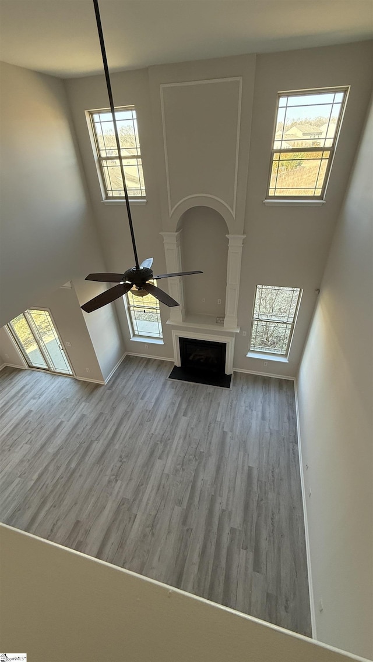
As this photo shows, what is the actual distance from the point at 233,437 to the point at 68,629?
15.5ft

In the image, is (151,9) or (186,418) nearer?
(151,9)

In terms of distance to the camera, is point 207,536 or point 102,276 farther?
point 207,536

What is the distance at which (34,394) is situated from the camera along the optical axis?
627cm

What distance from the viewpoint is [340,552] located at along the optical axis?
8.44ft

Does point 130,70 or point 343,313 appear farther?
point 130,70

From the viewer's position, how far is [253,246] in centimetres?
488

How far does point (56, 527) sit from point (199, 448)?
245cm

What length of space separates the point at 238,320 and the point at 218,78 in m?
3.87

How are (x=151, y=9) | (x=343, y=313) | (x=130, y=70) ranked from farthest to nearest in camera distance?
(x=130, y=70), (x=343, y=313), (x=151, y=9)

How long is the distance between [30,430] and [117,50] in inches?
245

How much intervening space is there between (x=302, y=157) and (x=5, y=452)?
7.10m

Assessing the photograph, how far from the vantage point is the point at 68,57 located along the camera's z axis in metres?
3.41

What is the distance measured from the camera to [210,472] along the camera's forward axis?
457 cm

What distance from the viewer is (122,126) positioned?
14.6ft

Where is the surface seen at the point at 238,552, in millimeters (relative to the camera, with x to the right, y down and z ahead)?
(701, 2988, 3658)

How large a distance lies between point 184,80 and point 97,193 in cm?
228

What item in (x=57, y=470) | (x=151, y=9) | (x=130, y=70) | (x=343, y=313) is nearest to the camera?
(x=151, y=9)

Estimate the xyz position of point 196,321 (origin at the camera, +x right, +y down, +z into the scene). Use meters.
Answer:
(0.21, -0.20, 6.00)

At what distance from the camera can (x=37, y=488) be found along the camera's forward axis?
448 cm

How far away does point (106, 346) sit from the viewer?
6.34 m

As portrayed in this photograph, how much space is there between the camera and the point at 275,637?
647mm

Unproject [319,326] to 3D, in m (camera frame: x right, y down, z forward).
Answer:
(2.21, -0.08, 4.51)
